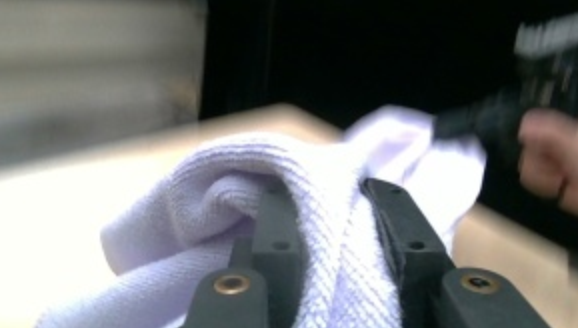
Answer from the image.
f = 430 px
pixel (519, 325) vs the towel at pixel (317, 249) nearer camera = pixel (519, 325)
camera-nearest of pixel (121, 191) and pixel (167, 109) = pixel (121, 191)
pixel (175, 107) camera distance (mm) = 2192
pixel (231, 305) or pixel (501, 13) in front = pixel (231, 305)
